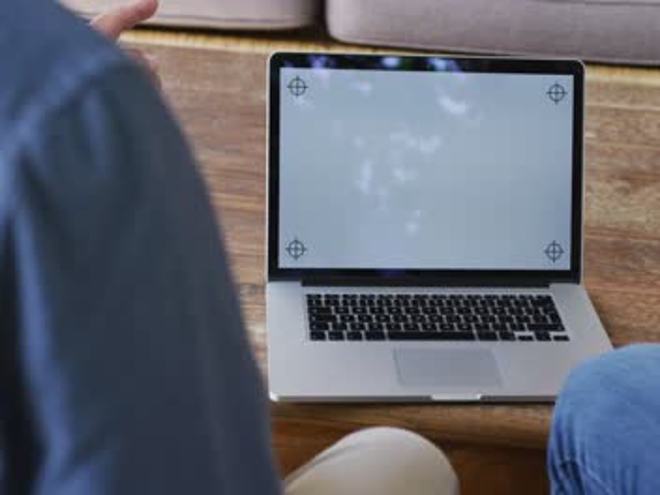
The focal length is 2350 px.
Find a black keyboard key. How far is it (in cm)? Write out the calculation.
Pixel: (432, 336)
Endpoints: (387, 334), (473, 336)
Size in the image = sqrt((473 - 387)^2 + (336 - 334)^2) = 86 px
Actual size ≈ 9.3 cm
Depth = focal length * actual size / size in the image = 2350 * 9.3 / 86 = 254.1 cm
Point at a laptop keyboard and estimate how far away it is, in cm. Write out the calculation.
Pixel: (434, 317)
Endpoints: (308, 315), (559, 319)
Size in the image = sqrt((559 - 308)^2 + (319 - 315)^2) = 251 px
Actual size ≈ 27.4 cm
Depth = focal length * actual size / size in the image = 2350 * 27.4 / 251 = 256.5 cm
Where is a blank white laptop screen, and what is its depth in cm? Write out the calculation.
Pixel: (424, 171)
Endpoints: (282, 167), (570, 171)
Size in the image = sqrt((570 - 282)^2 + (171 - 167)^2) = 288 px
Actual size ≈ 32.8 cm
Depth = focal length * actual size / size in the image = 2350 * 32.8 / 288 = 267.6 cm
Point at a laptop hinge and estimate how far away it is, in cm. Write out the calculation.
Pixel: (420, 282)
Endpoints: (302, 282), (548, 284)
Size in the image = sqrt((548 - 302)^2 + (284 - 282)^2) = 246 px
Actual size ≈ 27.6 cm
Depth = focal length * actual size / size in the image = 2350 * 27.6 / 246 = 263.7 cm
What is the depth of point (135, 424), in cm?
155.1
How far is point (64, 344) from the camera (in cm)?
151.9
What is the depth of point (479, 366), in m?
2.485
